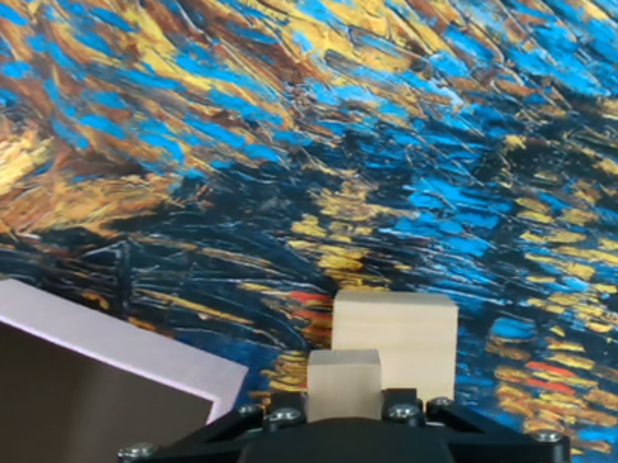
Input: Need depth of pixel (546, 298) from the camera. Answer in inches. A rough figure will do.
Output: Roughly 15 inches.
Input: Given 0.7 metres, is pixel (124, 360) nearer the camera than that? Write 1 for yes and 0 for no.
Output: 1
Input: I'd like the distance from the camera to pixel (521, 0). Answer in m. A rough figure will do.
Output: I'd say 0.37 metres.
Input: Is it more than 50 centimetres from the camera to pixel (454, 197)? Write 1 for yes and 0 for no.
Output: 0
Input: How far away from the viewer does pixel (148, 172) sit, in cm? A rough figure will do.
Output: I'd estimate 40 centimetres.
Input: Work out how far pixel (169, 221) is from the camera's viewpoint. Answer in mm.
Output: About 396 millimetres.
